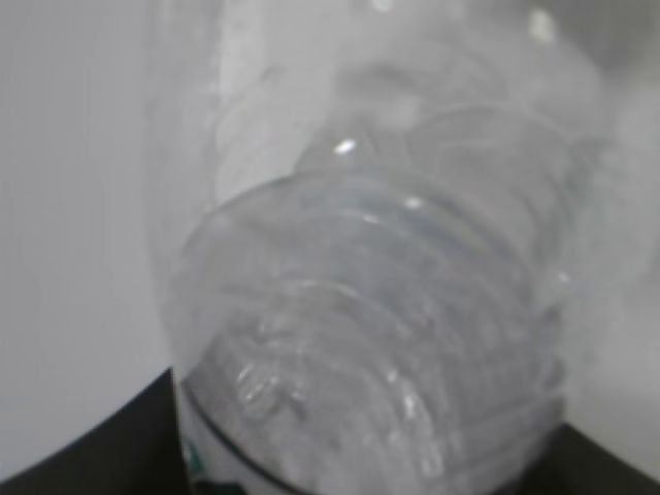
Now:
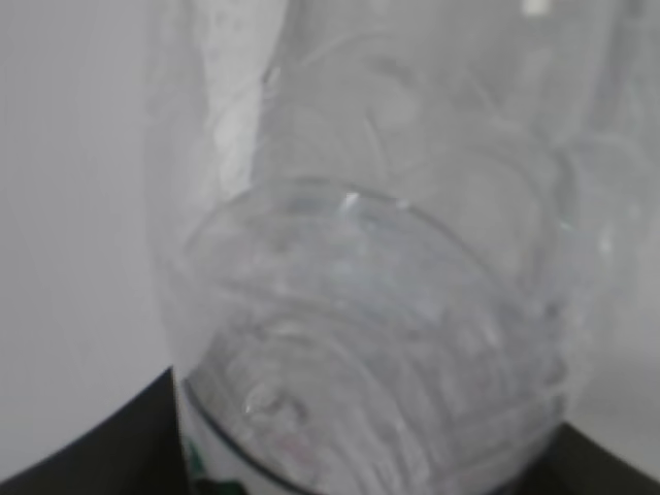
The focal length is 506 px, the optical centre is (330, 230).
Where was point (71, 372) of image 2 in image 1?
[17, 356]
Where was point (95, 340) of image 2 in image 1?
[49, 327]
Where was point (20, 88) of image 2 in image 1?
[35, 60]
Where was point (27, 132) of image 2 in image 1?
[31, 105]
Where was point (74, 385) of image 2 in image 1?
[17, 369]
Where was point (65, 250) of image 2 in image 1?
[41, 229]
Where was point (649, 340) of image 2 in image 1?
[601, 434]
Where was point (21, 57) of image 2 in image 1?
[43, 31]
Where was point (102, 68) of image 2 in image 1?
[120, 60]
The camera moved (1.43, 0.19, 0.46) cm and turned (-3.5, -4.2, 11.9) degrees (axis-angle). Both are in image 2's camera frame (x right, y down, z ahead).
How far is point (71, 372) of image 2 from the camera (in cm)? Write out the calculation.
In image 1: (17, 356)
Lens distortion: small
Without the rotation = (17, 356) rotated by (3.5, 4.2, -11.9) degrees = (98, 374)
Disparity in x = 98 - 71 = 27 px
Pixels from centre = 98 - 330 = -232 px
Depth = (focal length · move right - pixels from centre · move ahead) / disparity = (506 · 1.43 - (-232) · 0.46) / 27 = (723.58 - (-106.72)) / 27 = 830.3 / 27 = 30.8 cm
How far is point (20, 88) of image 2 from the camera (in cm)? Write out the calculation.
In image 1: (35, 60)
Lens distortion: small
Without the rotation = (35, 60) rotated by (3.5, 4.2, -11.9) degrees = (47, 93)
Disparity in x = 47 - 20 = 27 px
Pixels from centre = 47 - 330 = -283 px
Depth = (focal length · move right - pixels from centre · move ahead) / disparity = (506 · 1.43 - (-283) · 0.46) / 27 = (723.58 - (-130.18)) / 27 = 853.76 / 27 = 31.6 cm
